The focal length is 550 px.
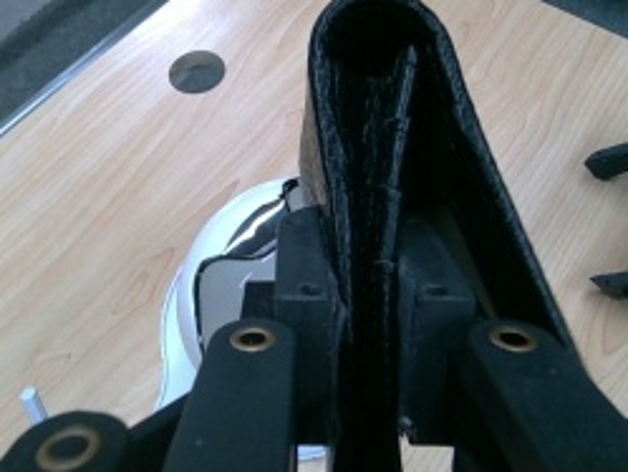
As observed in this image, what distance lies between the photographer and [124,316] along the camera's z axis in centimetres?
37.3

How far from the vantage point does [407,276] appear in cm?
8.5

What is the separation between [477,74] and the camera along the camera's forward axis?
0.46m

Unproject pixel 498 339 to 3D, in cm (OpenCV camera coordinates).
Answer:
(2.4, 1.4, 7.3)

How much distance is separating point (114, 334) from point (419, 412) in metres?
0.33

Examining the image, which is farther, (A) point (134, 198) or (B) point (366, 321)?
(A) point (134, 198)

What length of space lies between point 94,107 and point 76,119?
18mm

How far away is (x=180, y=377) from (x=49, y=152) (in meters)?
0.22

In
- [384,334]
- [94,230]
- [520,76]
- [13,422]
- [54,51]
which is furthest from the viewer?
[54,51]

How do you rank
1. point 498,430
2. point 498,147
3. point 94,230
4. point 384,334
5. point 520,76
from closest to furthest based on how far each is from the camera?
1. point 498,430
2. point 384,334
3. point 94,230
4. point 498,147
5. point 520,76

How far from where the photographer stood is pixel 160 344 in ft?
1.19

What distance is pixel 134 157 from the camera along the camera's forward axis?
43.1 centimetres

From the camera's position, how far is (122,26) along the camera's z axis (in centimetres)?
134.0

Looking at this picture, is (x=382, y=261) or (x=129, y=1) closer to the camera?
(x=382, y=261)

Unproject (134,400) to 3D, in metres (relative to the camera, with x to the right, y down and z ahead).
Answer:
(-0.115, 0.105, 0.349)

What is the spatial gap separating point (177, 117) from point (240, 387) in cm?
41.4

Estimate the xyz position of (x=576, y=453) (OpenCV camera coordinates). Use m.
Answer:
(0.026, 0.021, 0.055)

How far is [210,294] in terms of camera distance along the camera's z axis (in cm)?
26.5

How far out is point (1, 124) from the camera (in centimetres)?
121.4

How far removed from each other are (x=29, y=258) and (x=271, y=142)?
20.2cm

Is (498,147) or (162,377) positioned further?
(498,147)

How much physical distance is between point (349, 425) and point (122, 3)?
151.5 centimetres

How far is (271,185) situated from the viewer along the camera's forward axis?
0.29 metres
